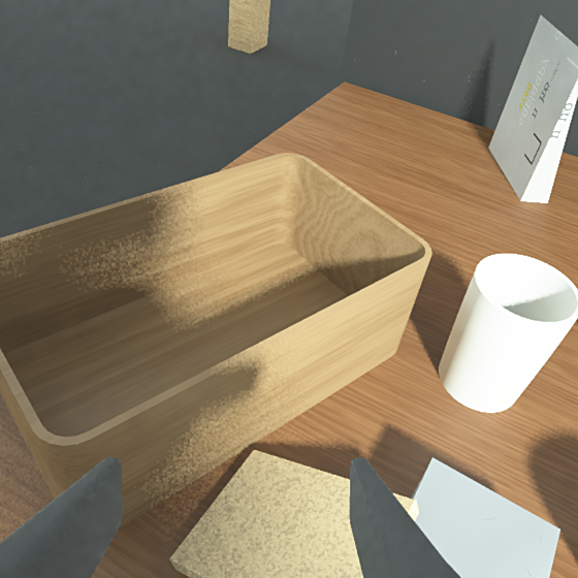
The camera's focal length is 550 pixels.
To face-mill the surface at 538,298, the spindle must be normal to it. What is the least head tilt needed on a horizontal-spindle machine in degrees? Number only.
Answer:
2
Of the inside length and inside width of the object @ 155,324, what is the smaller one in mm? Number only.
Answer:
117
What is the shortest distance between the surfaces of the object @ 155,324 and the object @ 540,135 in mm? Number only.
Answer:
215
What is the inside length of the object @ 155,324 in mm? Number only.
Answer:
200
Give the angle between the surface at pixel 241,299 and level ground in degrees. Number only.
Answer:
0
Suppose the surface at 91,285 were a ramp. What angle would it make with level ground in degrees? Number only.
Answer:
90
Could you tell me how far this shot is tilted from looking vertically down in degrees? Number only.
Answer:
48
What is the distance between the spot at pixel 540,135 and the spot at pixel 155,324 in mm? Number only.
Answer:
348
